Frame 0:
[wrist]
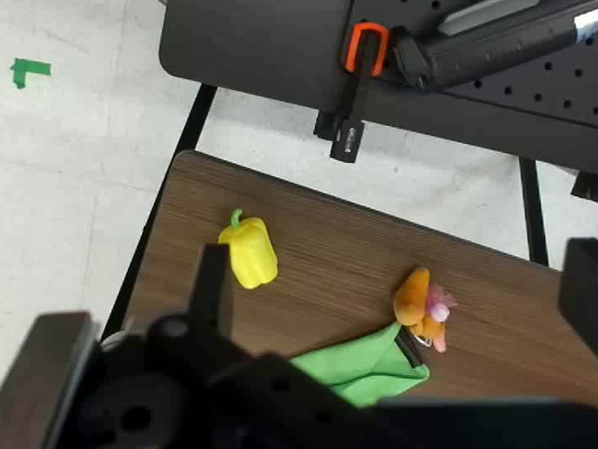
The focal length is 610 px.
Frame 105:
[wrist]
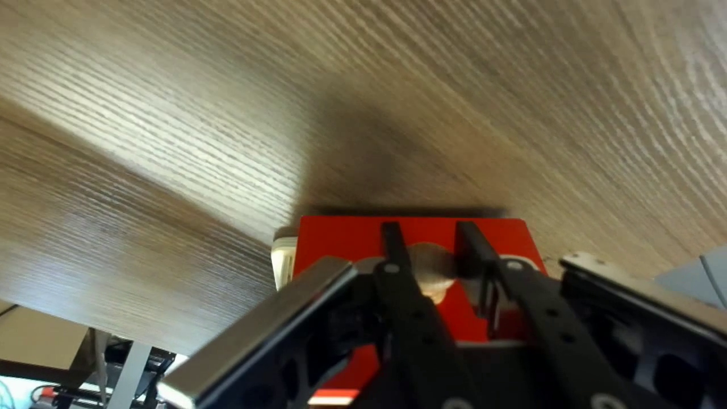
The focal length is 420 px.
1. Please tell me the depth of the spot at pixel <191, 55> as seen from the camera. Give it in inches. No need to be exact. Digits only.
7
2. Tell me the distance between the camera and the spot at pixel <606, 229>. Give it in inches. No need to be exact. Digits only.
9
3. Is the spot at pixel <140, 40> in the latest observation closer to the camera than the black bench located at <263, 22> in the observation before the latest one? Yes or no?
yes
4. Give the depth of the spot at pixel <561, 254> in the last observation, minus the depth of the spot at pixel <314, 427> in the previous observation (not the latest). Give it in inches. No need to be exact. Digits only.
7
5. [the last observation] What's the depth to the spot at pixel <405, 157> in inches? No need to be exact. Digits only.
8
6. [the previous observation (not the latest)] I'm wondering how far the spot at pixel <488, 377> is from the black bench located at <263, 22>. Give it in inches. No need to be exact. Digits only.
17
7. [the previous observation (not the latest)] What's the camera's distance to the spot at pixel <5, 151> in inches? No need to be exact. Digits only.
54
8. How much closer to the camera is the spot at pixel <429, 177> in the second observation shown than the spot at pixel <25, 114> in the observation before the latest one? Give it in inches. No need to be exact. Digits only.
44
